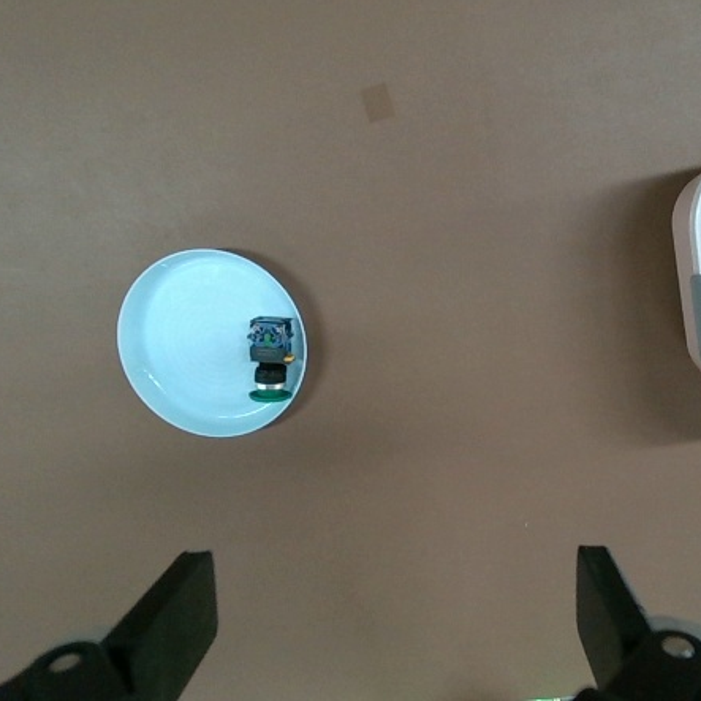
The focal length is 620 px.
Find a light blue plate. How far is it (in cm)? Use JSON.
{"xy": [189, 309], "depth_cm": 59.7}
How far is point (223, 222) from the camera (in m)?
0.579
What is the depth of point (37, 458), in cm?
64.2
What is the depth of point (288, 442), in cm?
62.1
